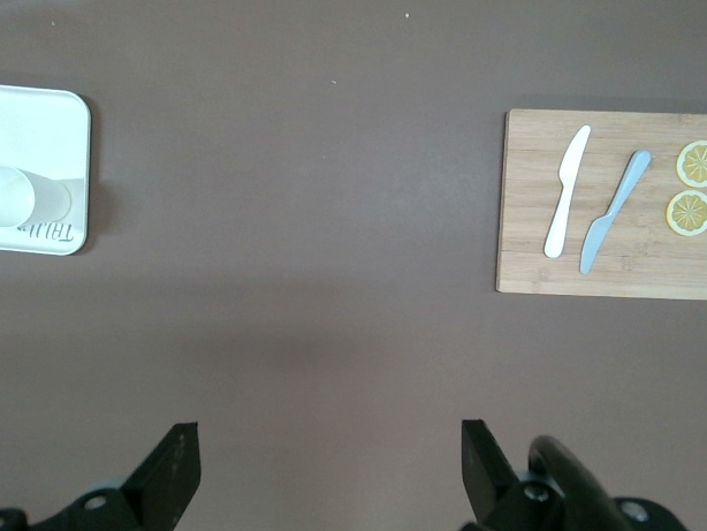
what depth is the surface at (605,456) at Answer: Looks like 24.5 in.
Taking 30 in as the threshold, is the surface at (523,38) beyond it from the camera? Reply YES or NO. Answer: NO
Calculate the distance from the surface at (25,146) to the surface at (534,143). Answer: Straight line: 27.0 in.
